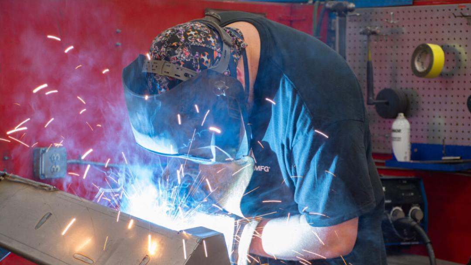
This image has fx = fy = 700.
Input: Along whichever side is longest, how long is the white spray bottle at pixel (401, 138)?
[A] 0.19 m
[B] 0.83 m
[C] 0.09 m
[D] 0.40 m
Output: [A]
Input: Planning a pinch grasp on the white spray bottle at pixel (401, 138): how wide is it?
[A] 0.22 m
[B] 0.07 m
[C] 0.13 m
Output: [B]
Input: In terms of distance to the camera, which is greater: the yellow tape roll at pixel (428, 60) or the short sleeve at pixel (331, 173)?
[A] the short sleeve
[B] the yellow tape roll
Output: [B]
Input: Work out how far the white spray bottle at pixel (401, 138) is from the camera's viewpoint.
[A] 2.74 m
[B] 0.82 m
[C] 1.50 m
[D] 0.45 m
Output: [A]
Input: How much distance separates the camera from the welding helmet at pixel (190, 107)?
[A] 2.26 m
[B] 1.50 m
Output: [B]
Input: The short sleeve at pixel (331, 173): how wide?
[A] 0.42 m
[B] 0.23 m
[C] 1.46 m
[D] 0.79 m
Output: [B]
